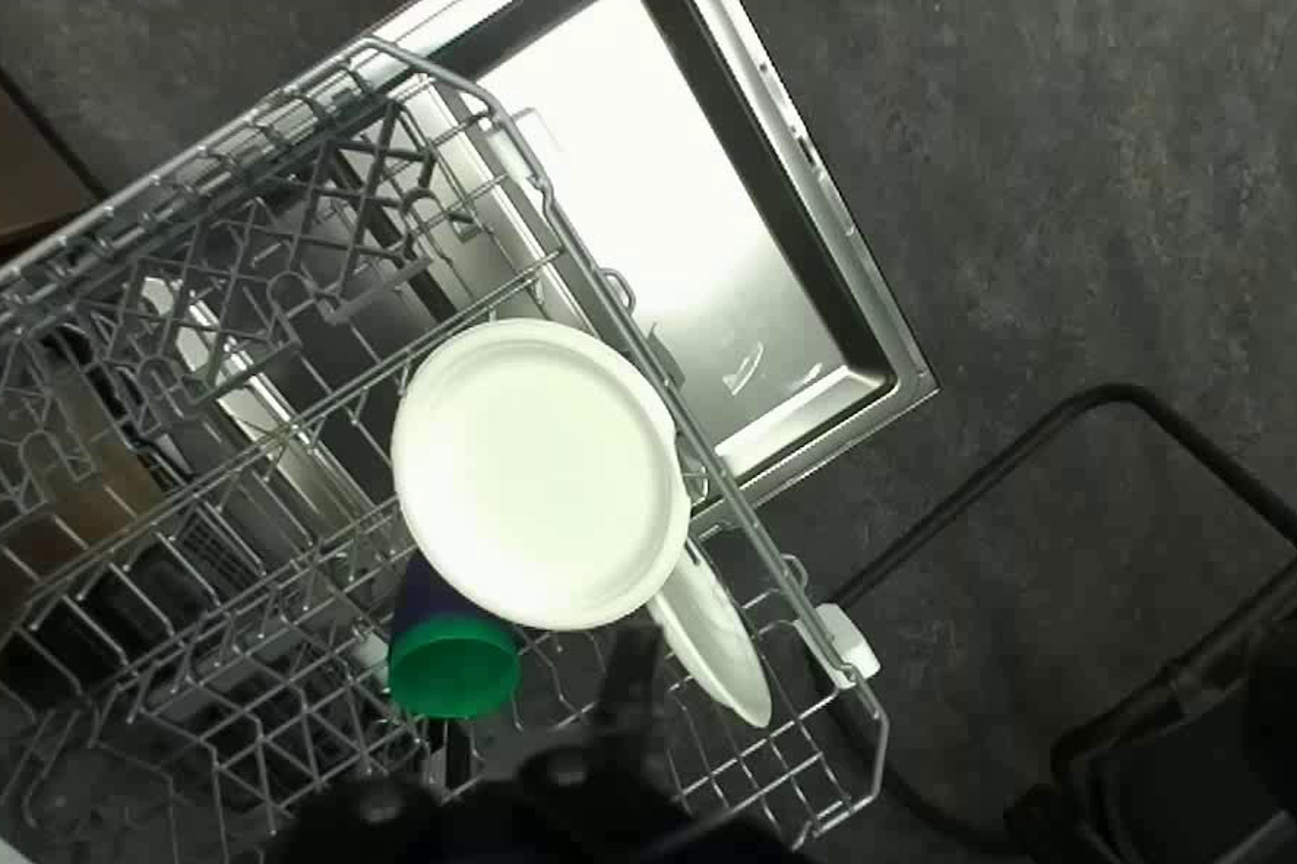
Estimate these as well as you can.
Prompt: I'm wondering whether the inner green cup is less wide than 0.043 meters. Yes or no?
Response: No

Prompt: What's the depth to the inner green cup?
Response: 0.664 meters

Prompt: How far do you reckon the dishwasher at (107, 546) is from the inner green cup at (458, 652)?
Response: 0.228 meters

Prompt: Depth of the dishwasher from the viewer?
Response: 0.667 meters

